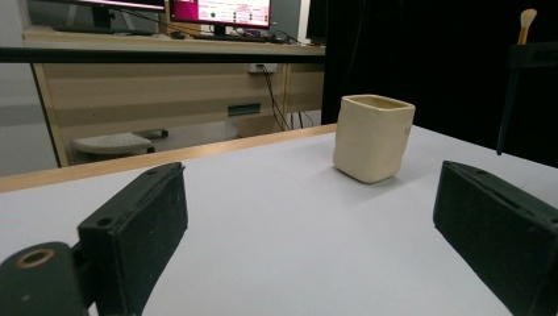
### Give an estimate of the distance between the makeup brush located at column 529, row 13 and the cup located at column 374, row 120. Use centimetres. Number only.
19.4

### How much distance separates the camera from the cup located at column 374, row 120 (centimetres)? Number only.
35.8

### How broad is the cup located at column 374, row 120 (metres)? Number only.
0.097

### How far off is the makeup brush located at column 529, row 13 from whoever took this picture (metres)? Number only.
0.308

